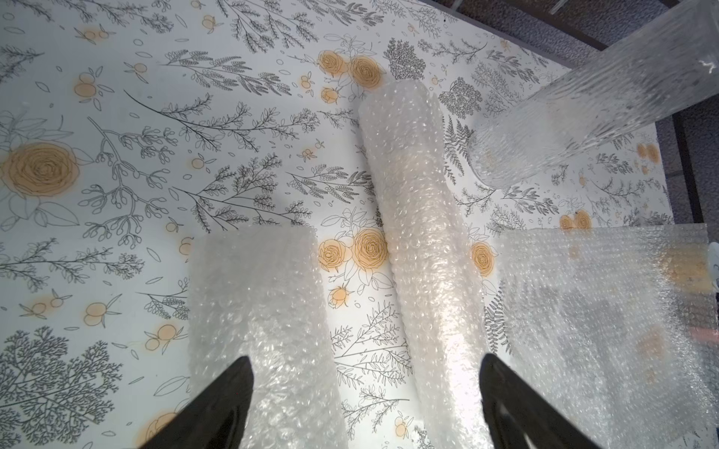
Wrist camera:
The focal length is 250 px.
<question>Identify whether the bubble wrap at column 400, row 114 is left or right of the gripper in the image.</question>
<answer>right</answer>
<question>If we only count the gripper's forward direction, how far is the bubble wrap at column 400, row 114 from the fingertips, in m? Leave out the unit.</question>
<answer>0.179</answer>
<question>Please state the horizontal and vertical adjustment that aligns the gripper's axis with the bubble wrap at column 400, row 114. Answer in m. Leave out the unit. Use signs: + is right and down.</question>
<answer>0.034, -0.067</answer>
